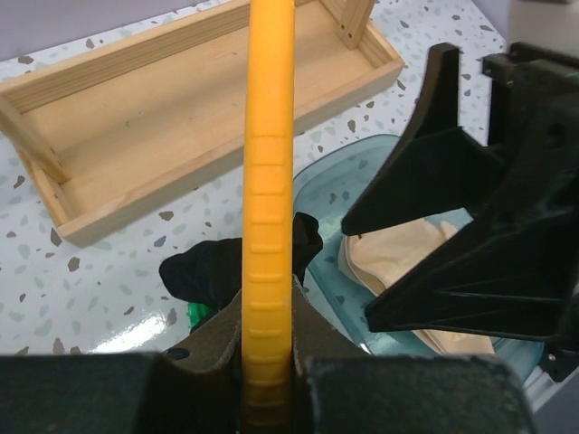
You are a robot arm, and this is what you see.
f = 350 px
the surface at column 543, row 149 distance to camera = 11.7 centimetres
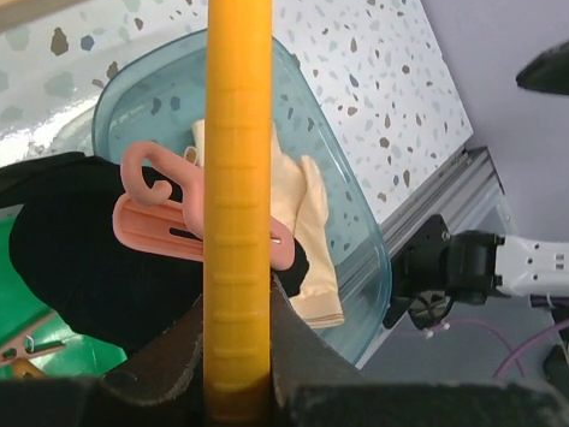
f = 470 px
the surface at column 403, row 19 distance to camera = 73.6 centimetres
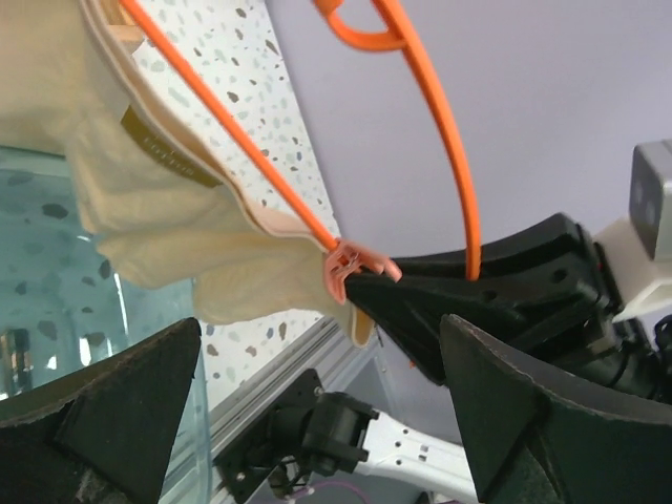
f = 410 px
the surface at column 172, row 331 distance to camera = 12.7 centimetres
